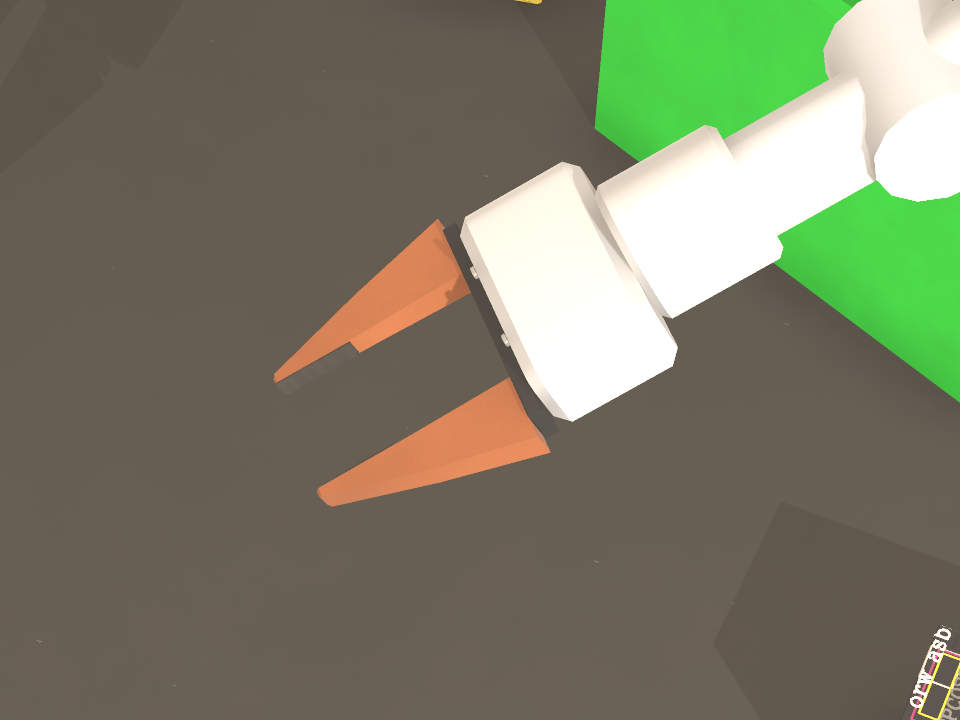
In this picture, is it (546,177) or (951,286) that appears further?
(951,286)

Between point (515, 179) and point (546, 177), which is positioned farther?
point (515, 179)

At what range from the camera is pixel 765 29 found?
3.966ft

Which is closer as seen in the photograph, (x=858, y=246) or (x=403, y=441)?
(x=403, y=441)

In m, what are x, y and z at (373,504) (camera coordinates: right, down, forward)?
(-0.049, 0.066, 1.189)

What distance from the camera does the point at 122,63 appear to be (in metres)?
1.380

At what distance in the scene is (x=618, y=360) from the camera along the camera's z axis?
92.9cm

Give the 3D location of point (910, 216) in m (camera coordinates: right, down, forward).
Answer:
(0.199, -0.066, 1.198)

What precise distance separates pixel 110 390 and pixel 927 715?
0.422m

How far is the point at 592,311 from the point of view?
0.929 meters

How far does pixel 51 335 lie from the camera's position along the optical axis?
4.104 ft

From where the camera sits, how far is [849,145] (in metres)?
0.928

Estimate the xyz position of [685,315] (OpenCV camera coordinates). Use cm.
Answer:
(10.1, -2.2, 127.3)

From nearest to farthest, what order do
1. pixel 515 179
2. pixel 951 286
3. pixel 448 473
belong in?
pixel 448 473
pixel 951 286
pixel 515 179

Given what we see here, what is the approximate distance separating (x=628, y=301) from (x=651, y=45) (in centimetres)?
38.4

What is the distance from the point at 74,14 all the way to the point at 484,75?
0.742 ft

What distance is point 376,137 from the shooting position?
4.426 ft

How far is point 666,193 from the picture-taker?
0.931m

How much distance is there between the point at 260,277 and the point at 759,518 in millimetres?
278

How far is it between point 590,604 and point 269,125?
34.3cm

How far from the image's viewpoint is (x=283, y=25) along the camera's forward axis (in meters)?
1.404

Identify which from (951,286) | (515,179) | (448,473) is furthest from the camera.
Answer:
(515,179)

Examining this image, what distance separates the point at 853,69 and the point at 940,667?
10.49 inches
